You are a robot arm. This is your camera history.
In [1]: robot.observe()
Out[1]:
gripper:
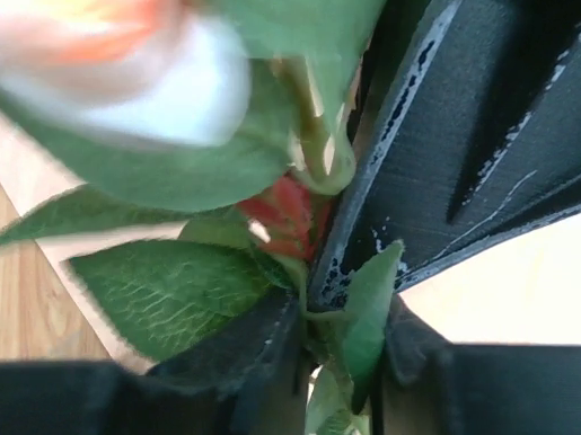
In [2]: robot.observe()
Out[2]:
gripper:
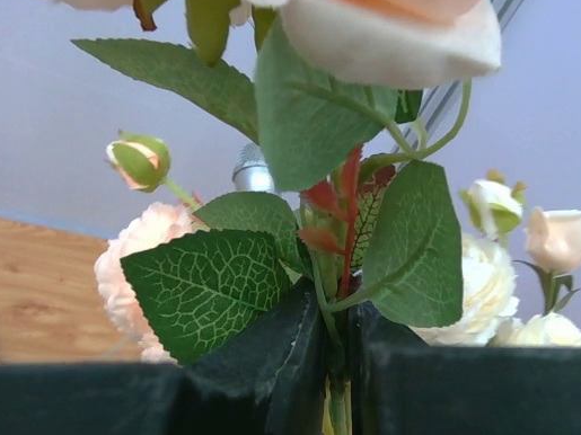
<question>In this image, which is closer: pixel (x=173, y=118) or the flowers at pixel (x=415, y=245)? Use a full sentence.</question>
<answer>Of pixel (x=173, y=118) and the flowers at pixel (x=415, y=245), the lower depth value goes to the flowers at pixel (x=415, y=245).</answer>
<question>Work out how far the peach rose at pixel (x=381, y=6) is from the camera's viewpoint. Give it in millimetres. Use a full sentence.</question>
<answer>The camera's distance to the peach rose at pixel (x=381, y=6) comes out to 65 millimeters.</answer>
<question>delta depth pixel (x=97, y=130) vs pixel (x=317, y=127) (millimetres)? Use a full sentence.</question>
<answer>The depth offset of pixel (x=97, y=130) relative to pixel (x=317, y=127) is 578 millimeters.</answer>
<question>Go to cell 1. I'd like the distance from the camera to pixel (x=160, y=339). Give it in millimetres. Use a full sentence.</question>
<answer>The z-distance from the camera to pixel (x=160, y=339) is 131 millimeters.</answer>
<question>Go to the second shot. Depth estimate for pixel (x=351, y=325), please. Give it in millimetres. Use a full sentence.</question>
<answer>The estimated depth of pixel (x=351, y=325) from the camera is 98 millimeters.</answer>
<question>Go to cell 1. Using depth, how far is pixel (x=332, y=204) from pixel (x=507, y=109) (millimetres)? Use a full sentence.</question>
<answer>A straight line from pixel (x=332, y=204) to pixel (x=507, y=109) would be 37 millimeters long.</answer>
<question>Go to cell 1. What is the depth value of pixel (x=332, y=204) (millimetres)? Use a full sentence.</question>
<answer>Judging by eye, pixel (x=332, y=204) is 96 millimeters from the camera.</answer>
